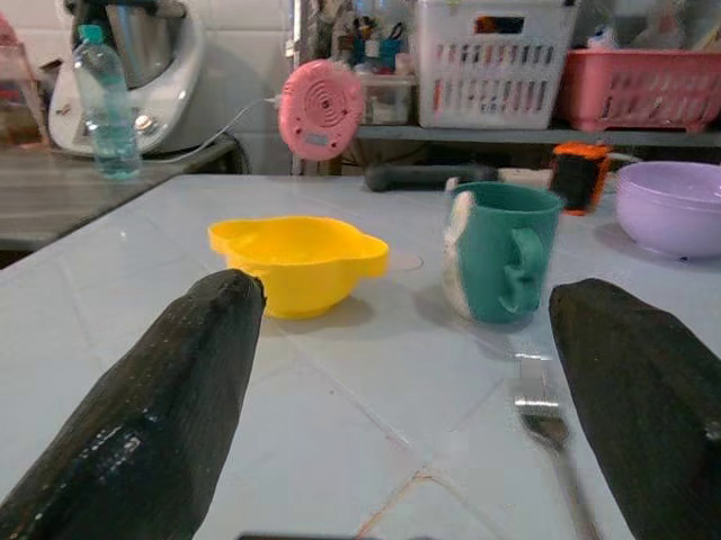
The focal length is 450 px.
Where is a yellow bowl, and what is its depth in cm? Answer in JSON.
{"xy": [288, 244], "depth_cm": 39.3}
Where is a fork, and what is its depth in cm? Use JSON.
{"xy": [536, 404], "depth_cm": 25.3}
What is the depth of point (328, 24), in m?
0.77
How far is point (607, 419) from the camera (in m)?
0.08
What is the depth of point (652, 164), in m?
0.52
